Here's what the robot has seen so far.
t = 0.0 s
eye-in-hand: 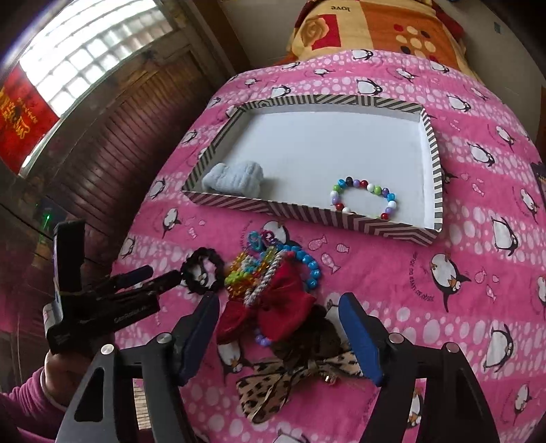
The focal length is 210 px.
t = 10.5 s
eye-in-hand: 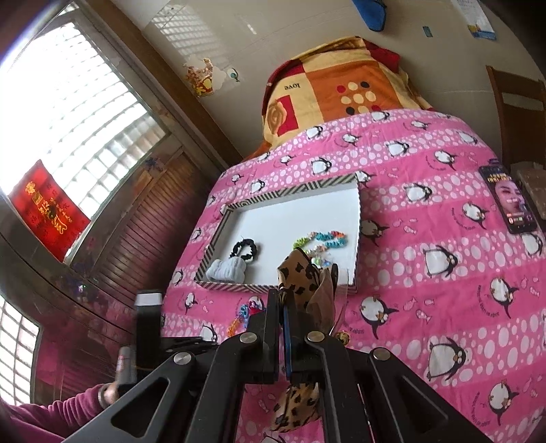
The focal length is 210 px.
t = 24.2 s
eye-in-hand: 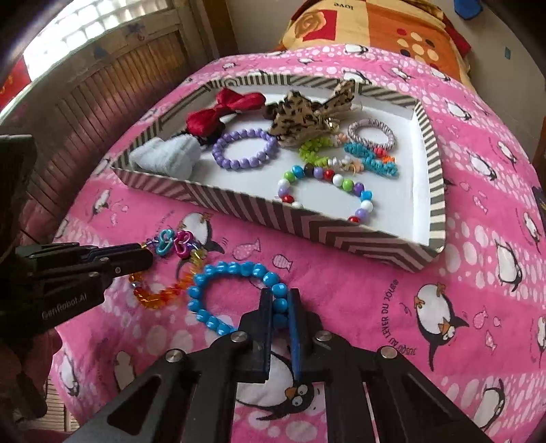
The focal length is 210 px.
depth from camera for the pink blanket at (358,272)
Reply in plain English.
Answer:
Relative to the camera, the pink blanket at (358,272) sits at a depth of 5.1 inches.
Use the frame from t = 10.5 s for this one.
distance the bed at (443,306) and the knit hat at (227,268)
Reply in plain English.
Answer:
The distance of the bed at (443,306) from the knit hat at (227,268) is about 13.9 inches.
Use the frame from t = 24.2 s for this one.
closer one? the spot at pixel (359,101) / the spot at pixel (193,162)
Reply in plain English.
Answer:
Between the spot at pixel (359,101) and the spot at pixel (193,162), the lens is nearest to the spot at pixel (193,162).
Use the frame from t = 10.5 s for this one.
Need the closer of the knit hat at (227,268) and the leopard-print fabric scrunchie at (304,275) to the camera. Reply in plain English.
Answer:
Out of the knit hat at (227,268) and the leopard-print fabric scrunchie at (304,275), closest to the camera is the leopard-print fabric scrunchie.
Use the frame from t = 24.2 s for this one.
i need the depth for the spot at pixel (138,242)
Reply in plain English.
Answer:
Along the camera's viewing axis, the spot at pixel (138,242) is 6.7 inches out.
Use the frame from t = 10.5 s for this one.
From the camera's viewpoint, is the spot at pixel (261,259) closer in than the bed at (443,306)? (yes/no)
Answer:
no
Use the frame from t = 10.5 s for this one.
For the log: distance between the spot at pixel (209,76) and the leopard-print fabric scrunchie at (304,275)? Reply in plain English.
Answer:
The distance separating the spot at pixel (209,76) and the leopard-print fabric scrunchie at (304,275) is roughly 37.6 inches.
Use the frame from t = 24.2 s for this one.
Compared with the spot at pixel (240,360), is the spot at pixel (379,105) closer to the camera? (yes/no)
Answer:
no
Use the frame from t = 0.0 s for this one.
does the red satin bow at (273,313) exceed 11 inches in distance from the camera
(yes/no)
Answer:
no
